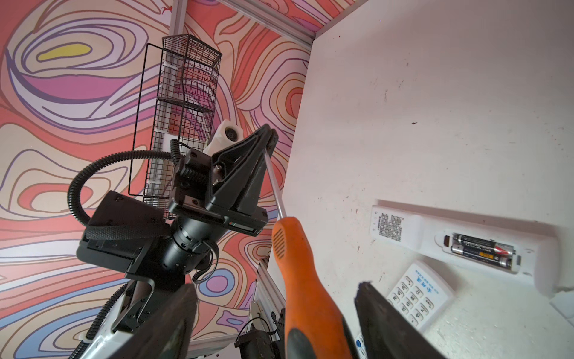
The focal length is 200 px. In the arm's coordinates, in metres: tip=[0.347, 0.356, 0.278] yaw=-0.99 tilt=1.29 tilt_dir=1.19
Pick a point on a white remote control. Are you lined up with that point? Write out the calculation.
White remote control: pixel (421, 294)
Going straight down, the gripper lands at: (504, 285)
Error right in the image ≈ -0.071 m
Error up in the image ≈ -0.011 m
Image right, in the arm's axes = (cos(yaw), sin(yaw)) = (cos(-0.99), sin(-0.99)) = (0.549, -0.836)
Image up, in the arm's axes = (-sin(yaw), cos(yaw)) = (0.836, 0.549)
Move = error right · image right + error up · image up = -0.071 · (0.549, -0.836) + (-0.011) · (0.836, 0.549) = (-0.048, 0.053) m
New position = tip + move = (0.347, 0.356) + (-0.048, 0.053) = (0.299, 0.409) m
Distance to move = √((-0.048)² + 0.053²) = 0.072 m
Lined up (within 0.02 m)? 0.072 ≥ 0.02, so no
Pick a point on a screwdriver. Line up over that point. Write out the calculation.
Screwdriver: pixel (305, 334)
Going straight down, the gripper lands at: (504, 285)
Error right in the image ≈ 0.024 m (as if seen from straight overhead; perspective puts the point's pixel left of the landing spot)
Error up in the image ≈ -0.011 m
Image right, in the arm's axes = (cos(yaw), sin(yaw)) = (cos(-0.99), sin(-0.99)) = (0.549, -0.836)
Image up, in the arm's axes = (-sin(yaw), cos(yaw)) = (0.836, 0.549)
Move = error right · image right + error up · image up = 0.024 · (0.549, -0.836) + (-0.011) · (0.836, 0.549) = (0.004, -0.026) m
New position = tip + move = (0.347, 0.356) + (0.004, -0.026) = (0.351, 0.330) m
Distance to move = √(0.004² + (-0.026)²) = 0.026 m
Lined up already (within 0.02 m)? 0.026 ≥ 0.02, so no
